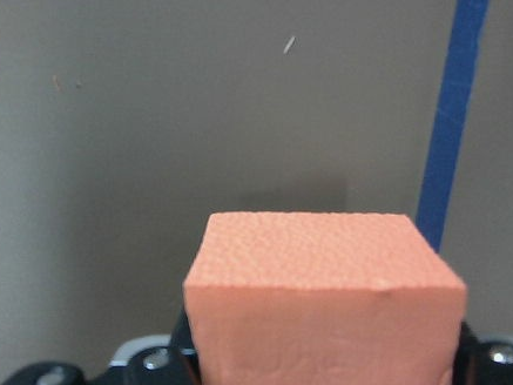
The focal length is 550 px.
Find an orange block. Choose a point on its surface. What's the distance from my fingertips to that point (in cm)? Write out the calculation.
Where the fingertips would meet: pixel (313, 310), depth ≈ 15.9 cm
Orange block: pixel (325, 316), depth ≈ 12.1 cm
Ahead = object depth - fingertip depth = 12.1 - 15.9 = -3.8 cm
Right of the fingertips ≈ 0.0 cm
Down from the fingertips ≈ -0.8 cm
Distance = √(ahead² + right² + down²) = √((-3.8)² + 0.0² + (-0.8)²) = 3.9 cm
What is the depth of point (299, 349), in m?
0.121
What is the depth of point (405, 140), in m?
0.178
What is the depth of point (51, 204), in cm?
18.6
